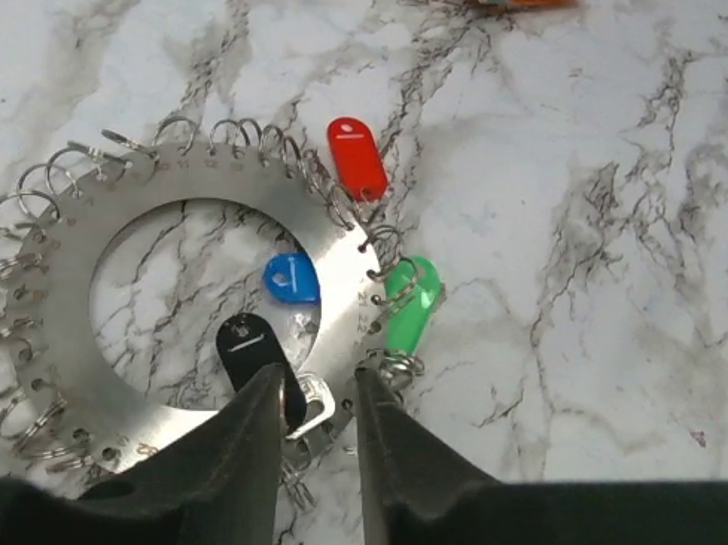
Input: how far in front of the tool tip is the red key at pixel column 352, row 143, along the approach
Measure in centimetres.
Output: 15.0
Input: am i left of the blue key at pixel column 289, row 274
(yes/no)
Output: No.
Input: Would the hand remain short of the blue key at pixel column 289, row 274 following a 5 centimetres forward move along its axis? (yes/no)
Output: Yes.
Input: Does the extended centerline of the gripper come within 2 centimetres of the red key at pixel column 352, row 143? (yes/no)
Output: No.
